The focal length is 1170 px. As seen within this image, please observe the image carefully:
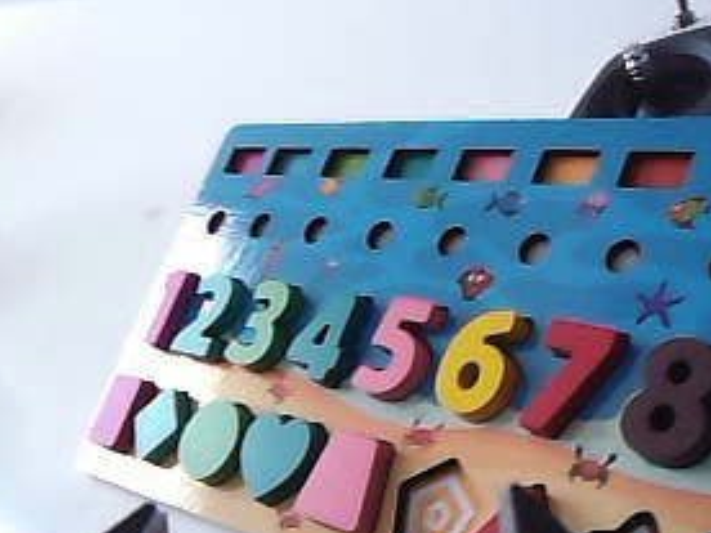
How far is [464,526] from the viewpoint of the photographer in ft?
1.20

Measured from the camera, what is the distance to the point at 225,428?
44.7cm

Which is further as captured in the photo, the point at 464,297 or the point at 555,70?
the point at 555,70

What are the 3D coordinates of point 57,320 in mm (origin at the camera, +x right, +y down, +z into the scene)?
(-158, 29, 631)

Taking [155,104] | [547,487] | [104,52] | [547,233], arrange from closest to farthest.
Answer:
[547,487]
[547,233]
[155,104]
[104,52]

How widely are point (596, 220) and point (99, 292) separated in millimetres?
333

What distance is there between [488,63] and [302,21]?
204mm

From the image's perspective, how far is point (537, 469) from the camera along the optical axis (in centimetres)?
35.4

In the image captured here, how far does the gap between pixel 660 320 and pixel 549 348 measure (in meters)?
0.04

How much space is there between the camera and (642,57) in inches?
16.91

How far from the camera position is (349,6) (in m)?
0.78

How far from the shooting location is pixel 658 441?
323 mm

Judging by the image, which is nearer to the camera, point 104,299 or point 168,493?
point 168,493

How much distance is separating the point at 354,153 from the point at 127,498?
17.1 centimetres

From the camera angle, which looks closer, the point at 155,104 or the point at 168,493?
the point at 168,493

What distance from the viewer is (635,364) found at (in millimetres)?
348

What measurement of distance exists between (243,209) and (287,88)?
0.22m

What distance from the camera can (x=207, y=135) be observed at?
72.8 cm

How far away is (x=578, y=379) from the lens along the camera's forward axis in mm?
350

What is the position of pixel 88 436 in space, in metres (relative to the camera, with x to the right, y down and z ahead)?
(-0.114, 0.073, 0.505)

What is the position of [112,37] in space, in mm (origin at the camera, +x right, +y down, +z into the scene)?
(-194, -182, 954)

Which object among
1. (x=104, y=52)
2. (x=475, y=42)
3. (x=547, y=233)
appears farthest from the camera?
(x=104, y=52)
